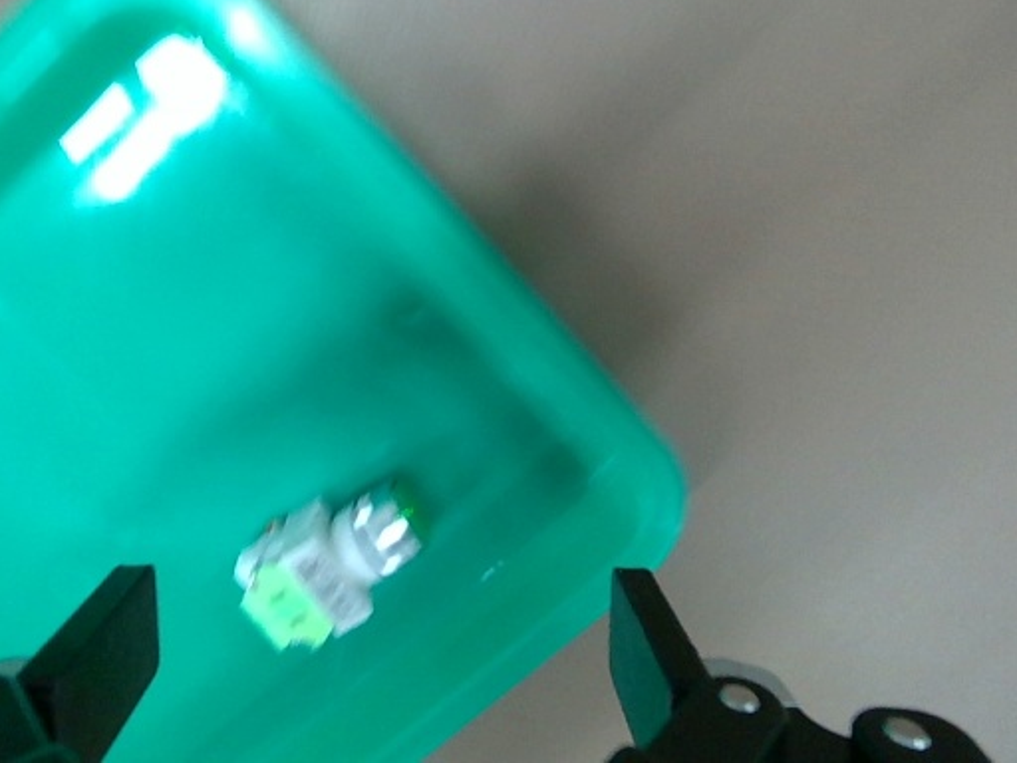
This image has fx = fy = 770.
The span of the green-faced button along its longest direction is 0.065 metres.
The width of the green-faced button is 0.045 metres.
